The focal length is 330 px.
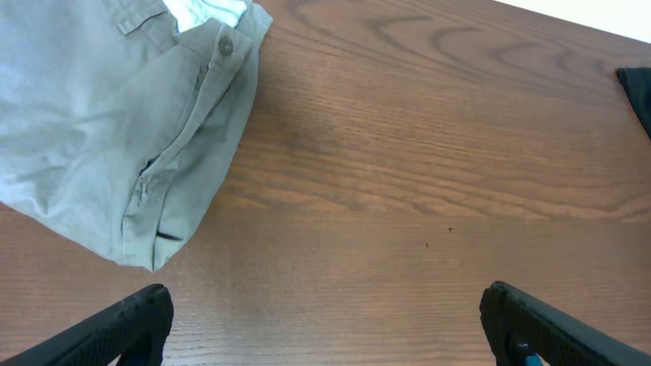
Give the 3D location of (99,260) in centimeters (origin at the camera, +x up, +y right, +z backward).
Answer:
(-6.6, -19.5, -27.9)

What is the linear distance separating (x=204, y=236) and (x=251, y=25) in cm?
23.0

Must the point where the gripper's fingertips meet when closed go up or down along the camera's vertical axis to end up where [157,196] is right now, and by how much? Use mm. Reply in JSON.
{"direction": "up", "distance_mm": 23}

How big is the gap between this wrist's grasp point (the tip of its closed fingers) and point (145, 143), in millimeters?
231

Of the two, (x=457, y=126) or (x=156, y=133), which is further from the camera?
(x=457, y=126)

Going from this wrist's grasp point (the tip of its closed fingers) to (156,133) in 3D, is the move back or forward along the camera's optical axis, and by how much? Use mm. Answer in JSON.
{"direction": "forward", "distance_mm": 172}

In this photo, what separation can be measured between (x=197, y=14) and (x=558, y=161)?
50.9 centimetres

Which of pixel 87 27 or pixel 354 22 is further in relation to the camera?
pixel 354 22

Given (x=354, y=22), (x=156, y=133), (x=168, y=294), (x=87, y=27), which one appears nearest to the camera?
(x=168, y=294)

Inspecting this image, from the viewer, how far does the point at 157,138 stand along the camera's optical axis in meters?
0.267

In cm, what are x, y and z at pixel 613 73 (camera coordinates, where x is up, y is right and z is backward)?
(19.4, 50.5, -57.7)

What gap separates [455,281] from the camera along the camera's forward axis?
0.379m

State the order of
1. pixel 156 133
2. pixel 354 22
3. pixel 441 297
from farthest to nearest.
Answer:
pixel 354 22
pixel 441 297
pixel 156 133

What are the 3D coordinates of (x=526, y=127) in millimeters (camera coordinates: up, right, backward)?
(82, 288, -476)

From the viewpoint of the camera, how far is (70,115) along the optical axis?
27.6 cm

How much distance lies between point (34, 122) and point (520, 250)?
1.709ft

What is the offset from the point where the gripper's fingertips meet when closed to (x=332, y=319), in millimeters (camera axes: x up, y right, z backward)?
(-101, 5, -231)

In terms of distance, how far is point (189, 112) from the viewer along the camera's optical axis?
282mm

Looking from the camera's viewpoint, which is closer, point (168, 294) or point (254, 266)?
point (168, 294)

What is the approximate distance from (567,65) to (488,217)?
0.332 metres

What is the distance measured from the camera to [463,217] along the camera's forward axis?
40.4 cm

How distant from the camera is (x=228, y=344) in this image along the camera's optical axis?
29.4cm

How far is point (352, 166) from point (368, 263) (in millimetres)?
109

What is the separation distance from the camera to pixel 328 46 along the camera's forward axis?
15.96 inches

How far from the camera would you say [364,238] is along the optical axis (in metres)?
0.358

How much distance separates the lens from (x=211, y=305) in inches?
11.69

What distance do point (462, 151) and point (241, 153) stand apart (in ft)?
0.912
